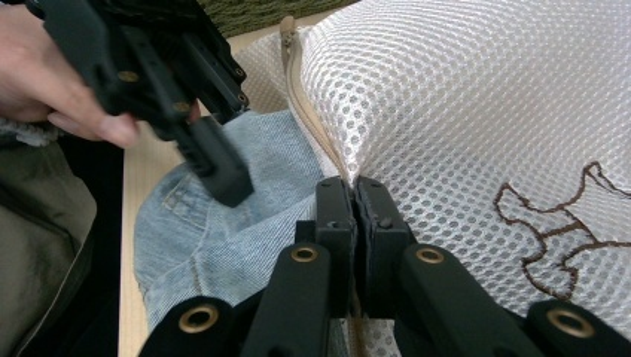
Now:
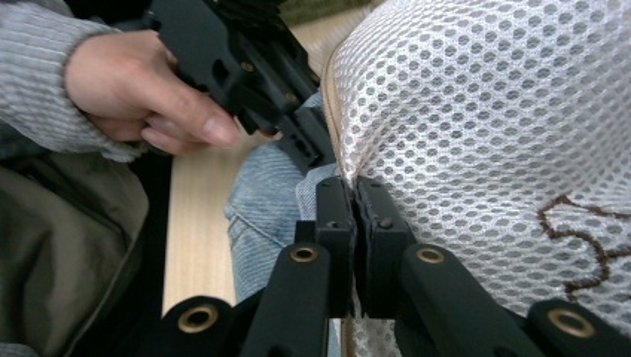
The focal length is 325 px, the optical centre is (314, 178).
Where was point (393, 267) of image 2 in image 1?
on the gripper
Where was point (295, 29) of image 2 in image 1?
[240, 34]
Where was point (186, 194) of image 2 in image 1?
[138, 195]
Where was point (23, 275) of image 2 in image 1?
out of view
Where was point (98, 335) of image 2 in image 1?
[47, 342]
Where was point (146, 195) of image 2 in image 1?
[94, 198]
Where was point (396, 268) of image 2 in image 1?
on the gripper
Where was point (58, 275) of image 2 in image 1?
out of view
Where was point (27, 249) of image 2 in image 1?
out of view
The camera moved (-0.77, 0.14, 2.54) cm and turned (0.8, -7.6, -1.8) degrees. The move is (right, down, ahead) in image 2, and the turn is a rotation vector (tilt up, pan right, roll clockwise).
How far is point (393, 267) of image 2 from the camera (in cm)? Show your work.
Match in image 1: it moves with the camera, so can't triangulate
Depth by eye ≈ 7.6 cm
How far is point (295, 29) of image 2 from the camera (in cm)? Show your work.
Match in image 1: (240, 34)
Lens distortion: small
With the camera's turn undone = (240, 34) rotated by (-0.8, 7.6, 1.8) degrees = (289, 41)
Shift in y = 41 − 29 = 12 px
Pixels from centre = 41 − 178 = -137 px
Depth = (focal length × move down − pixels from centre × move ahead) ÷ shift = (325 × 0.14 − (-137) × 2.54) ÷ 12 = (45.5 − (-347.98)) ÷ 12 = 393.48 ÷ 12 = 32.8 cm
